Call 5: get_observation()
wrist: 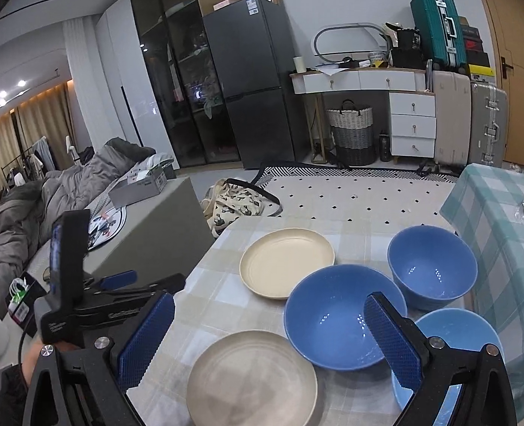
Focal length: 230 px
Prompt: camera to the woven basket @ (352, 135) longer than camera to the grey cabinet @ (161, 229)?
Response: Yep.

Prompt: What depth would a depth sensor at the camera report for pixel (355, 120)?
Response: 1.43 metres.

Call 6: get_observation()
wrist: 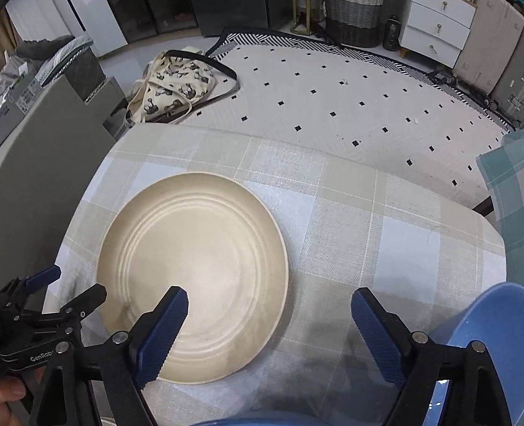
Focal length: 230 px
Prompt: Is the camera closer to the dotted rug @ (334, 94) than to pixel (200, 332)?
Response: Nope.

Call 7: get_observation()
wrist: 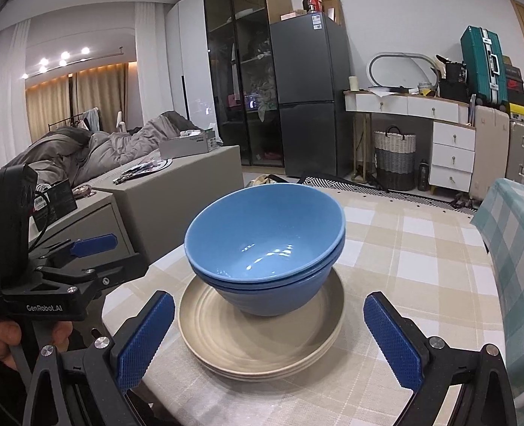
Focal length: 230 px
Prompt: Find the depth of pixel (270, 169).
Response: 2.22 metres.

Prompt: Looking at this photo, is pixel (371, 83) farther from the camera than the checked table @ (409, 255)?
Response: Yep.

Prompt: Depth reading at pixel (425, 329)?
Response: 0.20 metres.

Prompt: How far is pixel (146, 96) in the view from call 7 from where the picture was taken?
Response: 2.25 metres.

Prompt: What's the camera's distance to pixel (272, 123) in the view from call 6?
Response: 0.75 metres.

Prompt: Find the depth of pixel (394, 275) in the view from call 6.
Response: 0.19 metres.

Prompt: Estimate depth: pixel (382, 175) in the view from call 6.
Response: 0.23 metres.

